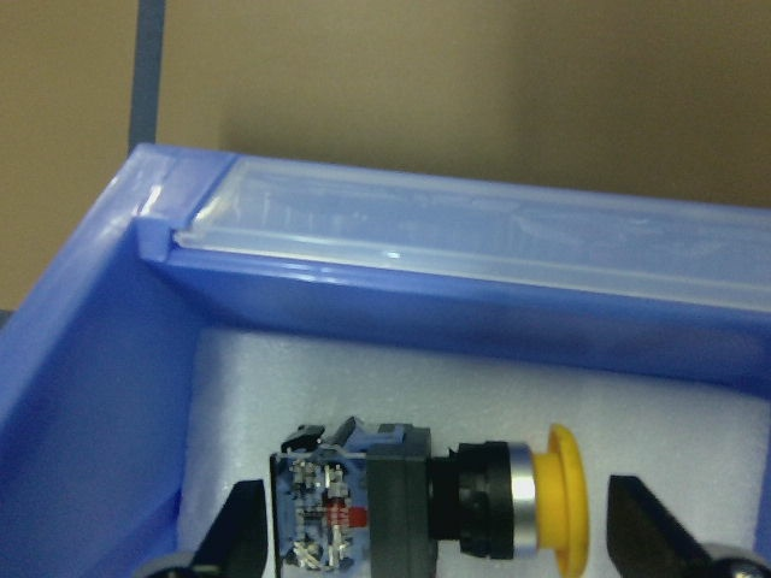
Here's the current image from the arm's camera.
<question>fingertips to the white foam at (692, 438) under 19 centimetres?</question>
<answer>Yes.</answer>
